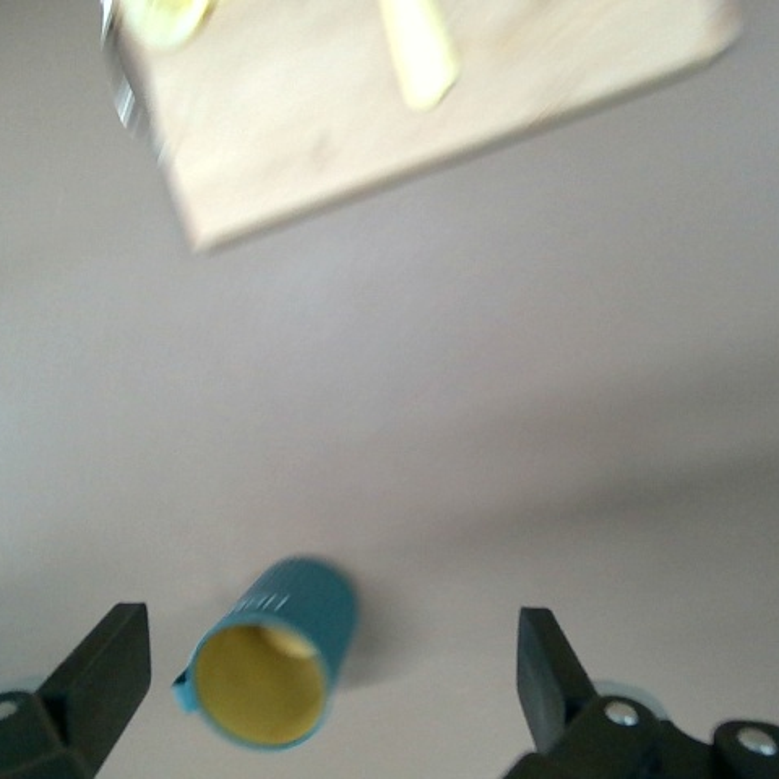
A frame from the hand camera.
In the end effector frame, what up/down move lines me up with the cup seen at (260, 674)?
Approximately 145 millimetres down.

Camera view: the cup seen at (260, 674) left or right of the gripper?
Left, no doubt.

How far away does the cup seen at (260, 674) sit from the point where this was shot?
I'd estimate 395 millimetres.

